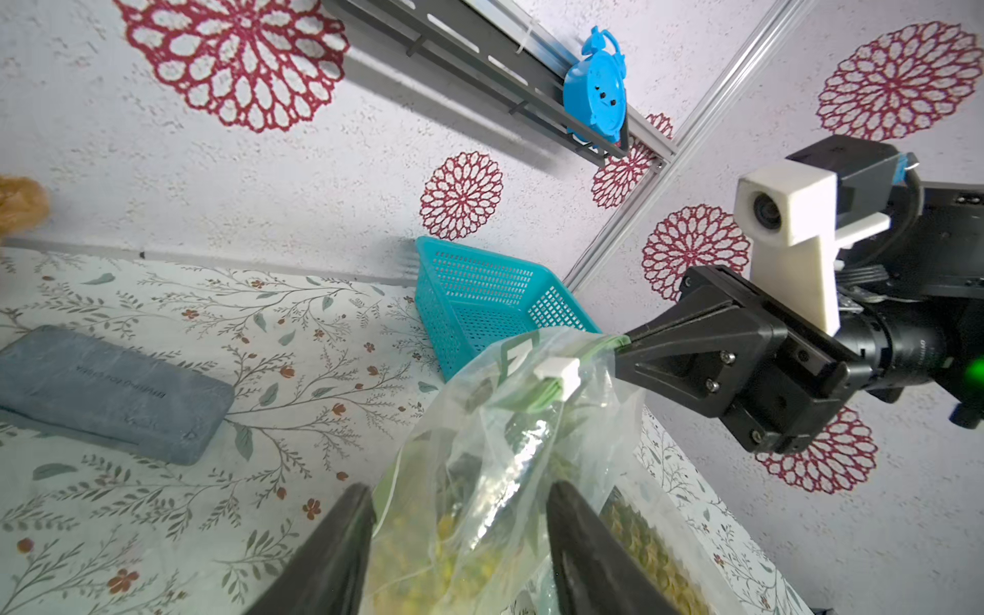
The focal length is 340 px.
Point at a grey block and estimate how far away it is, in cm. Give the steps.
Position in the image: (106, 389)
Opposite edges: (100, 445), (123, 347)
Size in the image = √((123 − 100)² + (445 − 347)²) = 101 px
Actual size ≈ 8.1 cm
Depth = focal length × actual size / size in the image = 340 × 8.1 / 101 = 27.3 cm
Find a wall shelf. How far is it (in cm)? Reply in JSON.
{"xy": [478, 58], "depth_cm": 34.7}
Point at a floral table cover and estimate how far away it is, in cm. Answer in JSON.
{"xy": [160, 506], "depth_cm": 27.4}
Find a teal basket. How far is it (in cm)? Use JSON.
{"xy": [478, 298], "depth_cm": 70.2}
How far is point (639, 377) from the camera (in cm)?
18.8
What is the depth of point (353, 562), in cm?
8.0
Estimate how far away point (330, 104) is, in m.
0.432
